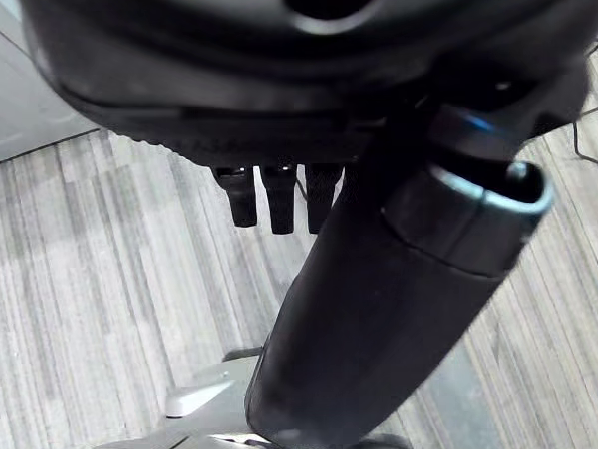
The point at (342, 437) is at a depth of 10 cm.
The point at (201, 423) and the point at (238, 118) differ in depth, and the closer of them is the point at (238, 118).
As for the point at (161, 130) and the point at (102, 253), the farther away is the point at (102, 253).
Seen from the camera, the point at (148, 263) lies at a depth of 62 cm.
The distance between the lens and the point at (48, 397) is 58 cm.
